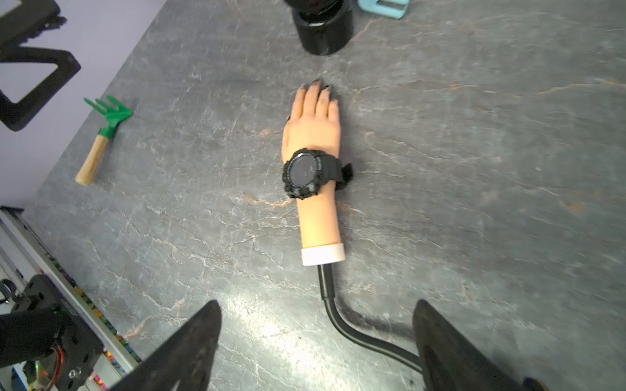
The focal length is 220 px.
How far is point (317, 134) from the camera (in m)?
0.27
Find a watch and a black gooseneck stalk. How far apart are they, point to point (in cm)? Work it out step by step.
Watch: at (306, 172), depth ≈ 24.0 cm
Black gooseneck stalk: at (342, 325), depth ≈ 23.1 cm
Difference across the image ≈ 15.6 cm
Depth difference = 24.0 - 23.1 = 0.9 cm
Distance = √(difference across the image² + depth difference²) = √(15.6² + 0.9²) = 15.6 cm
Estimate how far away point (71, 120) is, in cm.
44.7
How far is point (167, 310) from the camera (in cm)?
30.3
